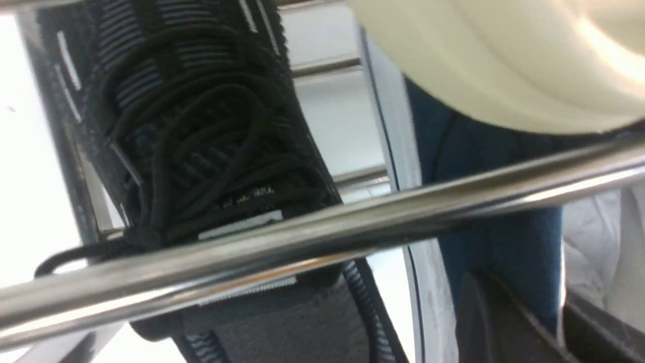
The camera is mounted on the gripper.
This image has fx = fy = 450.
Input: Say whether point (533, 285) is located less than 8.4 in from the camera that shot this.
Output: Yes
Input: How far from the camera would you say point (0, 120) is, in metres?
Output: Approximately 0.28 m.
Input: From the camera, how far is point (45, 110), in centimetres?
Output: It's roughly 28 cm from the lens.
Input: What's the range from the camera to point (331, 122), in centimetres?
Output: I'd say 32 cm.
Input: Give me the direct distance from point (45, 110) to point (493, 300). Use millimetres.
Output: They're about 290 mm apart.
